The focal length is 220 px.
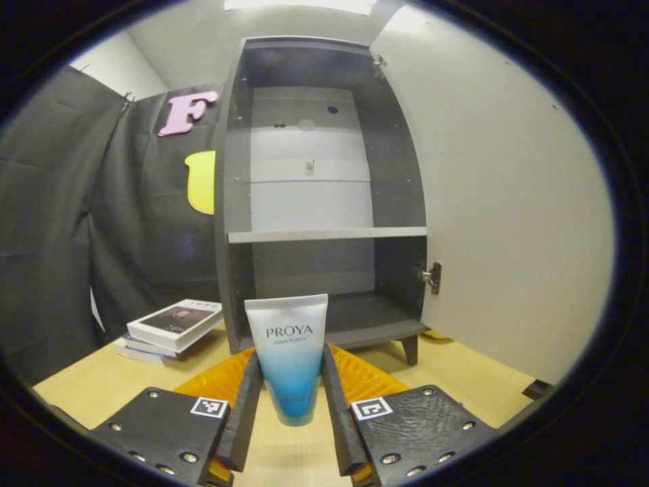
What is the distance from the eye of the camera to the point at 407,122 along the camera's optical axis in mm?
369

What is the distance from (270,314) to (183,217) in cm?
82.6

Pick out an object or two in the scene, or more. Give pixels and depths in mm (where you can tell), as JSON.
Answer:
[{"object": "tube", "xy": [290, 352], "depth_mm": 116}, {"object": "worktop", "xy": [130, 385]}, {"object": "table", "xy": [468, 379]}, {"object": "cabinet", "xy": [238, 203]}]

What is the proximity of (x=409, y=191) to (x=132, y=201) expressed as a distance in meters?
1.035

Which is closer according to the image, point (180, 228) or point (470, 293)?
point (470, 293)

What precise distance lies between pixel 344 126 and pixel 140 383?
1.026m

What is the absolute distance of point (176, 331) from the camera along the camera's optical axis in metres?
0.351

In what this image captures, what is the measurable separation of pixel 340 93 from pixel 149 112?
998 mm

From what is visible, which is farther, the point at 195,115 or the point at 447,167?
the point at 195,115

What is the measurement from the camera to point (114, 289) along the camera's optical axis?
59.9cm

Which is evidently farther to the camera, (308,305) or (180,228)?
(180,228)

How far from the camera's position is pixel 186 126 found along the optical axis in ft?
2.430

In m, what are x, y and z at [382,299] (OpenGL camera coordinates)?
(0.155, -0.163, -0.535)

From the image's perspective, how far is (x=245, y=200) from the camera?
48.2cm

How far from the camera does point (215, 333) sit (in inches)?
22.80

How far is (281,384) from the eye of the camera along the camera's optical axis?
0.112 metres

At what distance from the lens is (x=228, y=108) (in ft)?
0.915

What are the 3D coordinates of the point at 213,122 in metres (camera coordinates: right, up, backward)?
(-0.499, 0.668, -0.781)
